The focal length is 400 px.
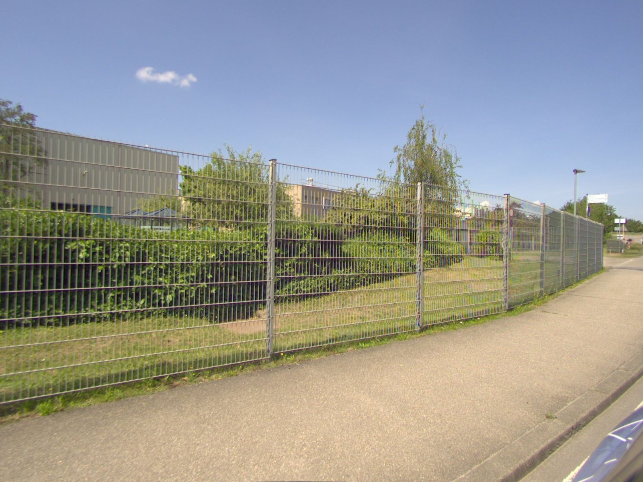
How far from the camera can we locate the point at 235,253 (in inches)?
254

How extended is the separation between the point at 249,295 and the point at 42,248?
3045mm

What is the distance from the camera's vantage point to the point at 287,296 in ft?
23.5

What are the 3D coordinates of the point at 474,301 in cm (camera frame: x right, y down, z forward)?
(300, 116, 804)

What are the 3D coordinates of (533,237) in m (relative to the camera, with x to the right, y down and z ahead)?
(4.40, -0.06, 8.54)

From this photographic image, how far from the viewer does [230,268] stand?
6.45m

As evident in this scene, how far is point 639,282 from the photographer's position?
13128 mm

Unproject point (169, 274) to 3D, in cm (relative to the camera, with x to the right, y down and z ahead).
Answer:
(-227, 48, 586)

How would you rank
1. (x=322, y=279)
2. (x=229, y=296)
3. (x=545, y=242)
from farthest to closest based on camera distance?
(x=545, y=242), (x=322, y=279), (x=229, y=296)

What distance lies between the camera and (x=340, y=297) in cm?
756

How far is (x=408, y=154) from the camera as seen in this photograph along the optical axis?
2196cm

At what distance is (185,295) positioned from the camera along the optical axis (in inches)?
230

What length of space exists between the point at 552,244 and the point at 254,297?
23.8 ft

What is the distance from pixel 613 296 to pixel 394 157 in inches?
640

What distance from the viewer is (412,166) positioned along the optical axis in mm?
23259

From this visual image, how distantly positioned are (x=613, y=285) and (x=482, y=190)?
8.09 meters

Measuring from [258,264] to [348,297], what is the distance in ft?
6.04

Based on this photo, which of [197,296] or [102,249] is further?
[197,296]

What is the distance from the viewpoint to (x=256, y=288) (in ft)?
22.9

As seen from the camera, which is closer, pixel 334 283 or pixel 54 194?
pixel 334 283

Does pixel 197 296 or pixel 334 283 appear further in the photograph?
pixel 334 283

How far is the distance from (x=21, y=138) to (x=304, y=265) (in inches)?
1628

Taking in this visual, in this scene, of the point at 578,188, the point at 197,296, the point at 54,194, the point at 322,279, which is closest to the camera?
the point at 197,296
